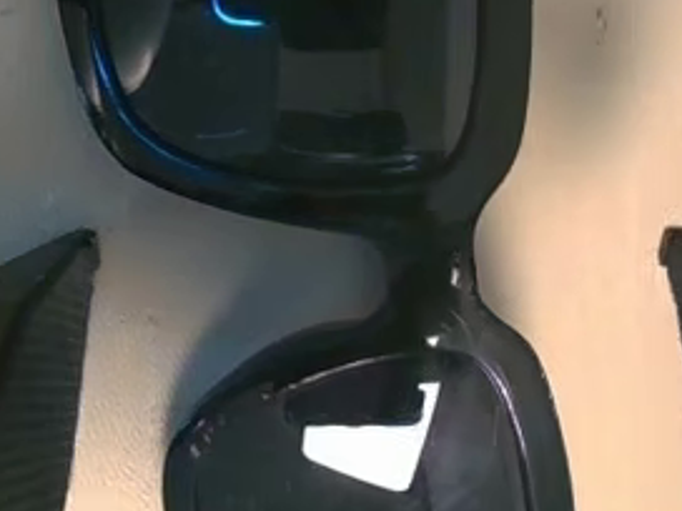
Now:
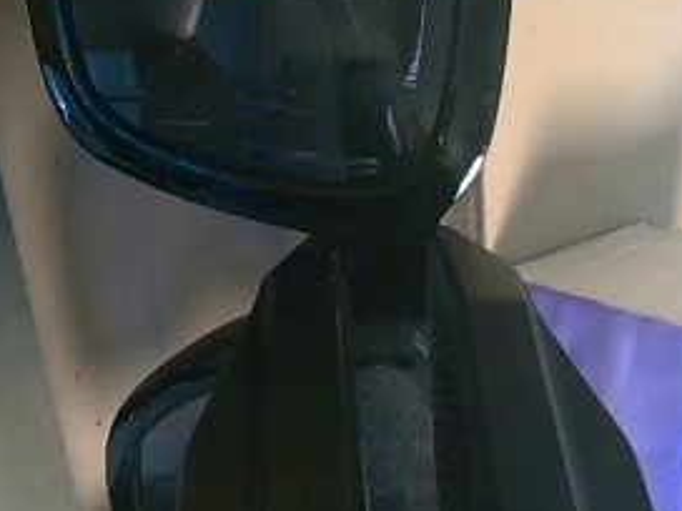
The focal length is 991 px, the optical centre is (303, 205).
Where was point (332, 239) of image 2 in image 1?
moved
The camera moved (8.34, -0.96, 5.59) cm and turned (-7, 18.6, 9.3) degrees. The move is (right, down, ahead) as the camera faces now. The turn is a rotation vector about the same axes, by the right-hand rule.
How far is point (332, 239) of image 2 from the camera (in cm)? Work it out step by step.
Match in image 1: it moved, so can't triangulate
Depth by eye: about 12.5 cm
